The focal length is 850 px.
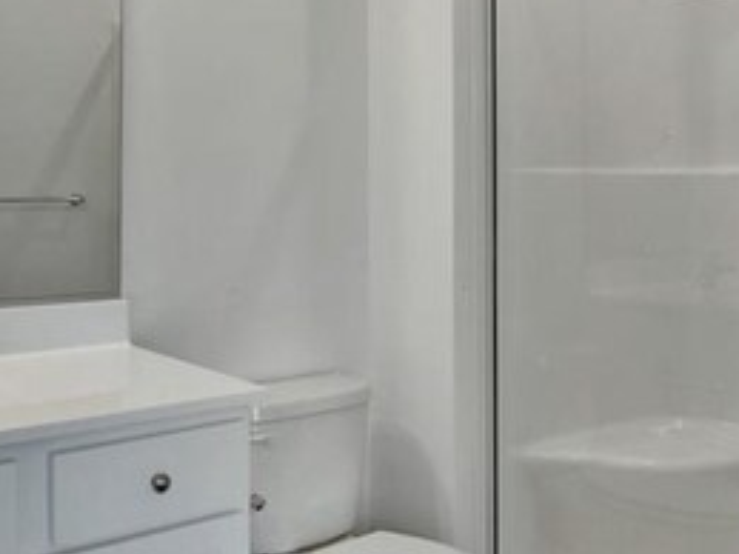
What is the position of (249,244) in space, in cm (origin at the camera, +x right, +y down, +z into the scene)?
(-29, -8, 198)

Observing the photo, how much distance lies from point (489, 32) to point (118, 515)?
4.74 ft

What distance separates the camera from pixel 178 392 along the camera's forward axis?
4.29ft

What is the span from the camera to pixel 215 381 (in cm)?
139

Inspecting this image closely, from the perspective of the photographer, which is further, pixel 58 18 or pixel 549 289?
pixel 549 289

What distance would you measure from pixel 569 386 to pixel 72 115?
51.8 inches

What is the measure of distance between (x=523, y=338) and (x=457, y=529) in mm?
478

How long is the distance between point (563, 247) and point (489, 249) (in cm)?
17

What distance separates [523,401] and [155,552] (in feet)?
3.73

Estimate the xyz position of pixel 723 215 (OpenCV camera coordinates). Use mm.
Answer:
(747, -139, 1923)

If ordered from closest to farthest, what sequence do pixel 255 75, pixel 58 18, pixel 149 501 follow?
pixel 149 501
pixel 58 18
pixel 255 75

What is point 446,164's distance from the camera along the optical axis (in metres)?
2.03

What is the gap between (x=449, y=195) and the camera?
2.03m

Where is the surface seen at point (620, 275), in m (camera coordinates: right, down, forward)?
(0.58, -0.01, 2.09)

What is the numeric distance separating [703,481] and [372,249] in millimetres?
907

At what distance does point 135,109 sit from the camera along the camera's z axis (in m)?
1.76

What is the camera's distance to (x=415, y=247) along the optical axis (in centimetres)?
212

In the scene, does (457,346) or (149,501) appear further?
(457,346)

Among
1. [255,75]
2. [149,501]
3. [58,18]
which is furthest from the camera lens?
[255,75]

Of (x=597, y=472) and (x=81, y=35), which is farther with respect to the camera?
(x=597, y=472)

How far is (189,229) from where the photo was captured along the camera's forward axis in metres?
1.87

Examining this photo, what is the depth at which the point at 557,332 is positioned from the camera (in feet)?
6.98

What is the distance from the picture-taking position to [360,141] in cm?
218
